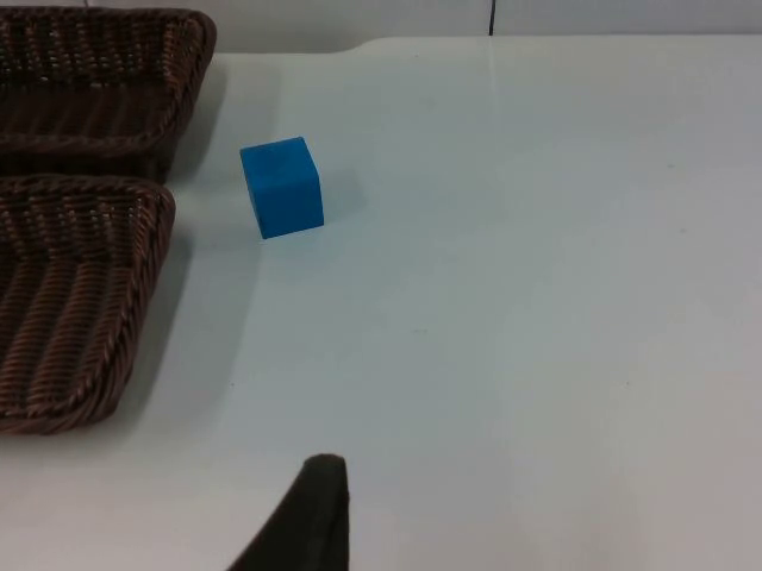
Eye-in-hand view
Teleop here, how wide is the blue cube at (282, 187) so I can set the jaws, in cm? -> 5.0
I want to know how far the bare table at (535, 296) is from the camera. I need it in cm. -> 50.3
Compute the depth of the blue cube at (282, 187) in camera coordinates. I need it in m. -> 0.514
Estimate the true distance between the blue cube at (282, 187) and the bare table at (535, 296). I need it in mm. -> 193
